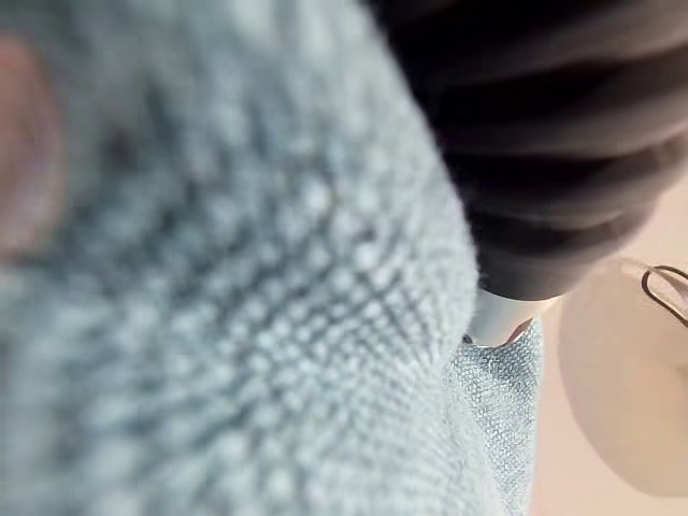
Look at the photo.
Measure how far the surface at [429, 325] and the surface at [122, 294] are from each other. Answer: Straight line: 5.4 centimeters.
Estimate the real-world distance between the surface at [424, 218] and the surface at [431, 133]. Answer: It comes to 1.8 centimeters.
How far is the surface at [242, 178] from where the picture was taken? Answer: Somewhere near 5.5 centimeters.
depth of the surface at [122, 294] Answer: Roughly 4.1 centimeters.
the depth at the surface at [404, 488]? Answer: I'd estimate 6.1 centimeters.
